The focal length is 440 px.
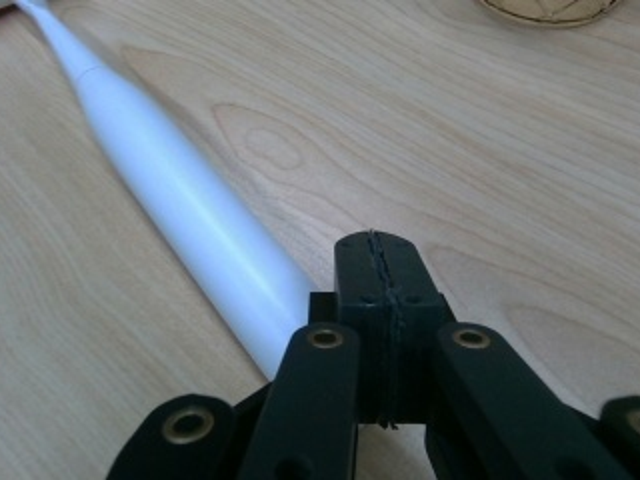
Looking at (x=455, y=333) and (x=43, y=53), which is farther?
(x=43, y=53)

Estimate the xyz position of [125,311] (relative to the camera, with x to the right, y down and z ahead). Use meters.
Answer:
(-0.060, 0.022, 0.136)

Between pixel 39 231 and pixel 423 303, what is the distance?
13.8 centimetres

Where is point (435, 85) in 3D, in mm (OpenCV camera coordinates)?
(44, -59, 164)

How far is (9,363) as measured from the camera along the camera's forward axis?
0.132 meters

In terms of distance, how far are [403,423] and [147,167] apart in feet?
0.376

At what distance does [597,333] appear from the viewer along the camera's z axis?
0.120 metres

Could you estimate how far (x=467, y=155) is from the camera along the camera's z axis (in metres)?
0.149

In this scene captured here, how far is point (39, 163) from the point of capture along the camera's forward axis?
0.539 feet

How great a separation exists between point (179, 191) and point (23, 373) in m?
0.071

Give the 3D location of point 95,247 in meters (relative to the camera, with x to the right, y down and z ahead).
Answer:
(-0.075, 0.002, 0.147)

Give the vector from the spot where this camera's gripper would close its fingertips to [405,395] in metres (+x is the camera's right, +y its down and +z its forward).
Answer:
(0.003, 0.021, -0.035)

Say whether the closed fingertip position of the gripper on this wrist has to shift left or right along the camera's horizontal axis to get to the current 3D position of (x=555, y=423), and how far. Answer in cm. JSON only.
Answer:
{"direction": "right", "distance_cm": 1.6}

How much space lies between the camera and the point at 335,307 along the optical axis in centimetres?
8.6

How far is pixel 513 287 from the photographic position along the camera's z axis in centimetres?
12.8

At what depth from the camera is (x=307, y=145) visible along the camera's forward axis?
157 millimetres

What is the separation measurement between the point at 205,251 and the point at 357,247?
5.3 centimetres

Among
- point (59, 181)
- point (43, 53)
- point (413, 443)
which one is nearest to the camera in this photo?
point (413, 443)

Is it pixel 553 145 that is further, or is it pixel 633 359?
pixel 553 145

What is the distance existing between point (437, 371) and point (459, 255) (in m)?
0.072

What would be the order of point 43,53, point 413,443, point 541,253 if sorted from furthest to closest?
point 43,53
point 541,253
point 413,443

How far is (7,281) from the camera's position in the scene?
0.473 feet

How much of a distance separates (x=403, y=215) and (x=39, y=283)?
12.0 cm

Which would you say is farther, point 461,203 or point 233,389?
point 461,203

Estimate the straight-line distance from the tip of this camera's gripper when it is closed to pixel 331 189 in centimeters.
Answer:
4.4

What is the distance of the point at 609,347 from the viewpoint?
0.389ft

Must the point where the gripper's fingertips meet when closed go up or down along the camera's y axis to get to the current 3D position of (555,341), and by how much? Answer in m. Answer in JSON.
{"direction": "down", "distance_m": 0.022}
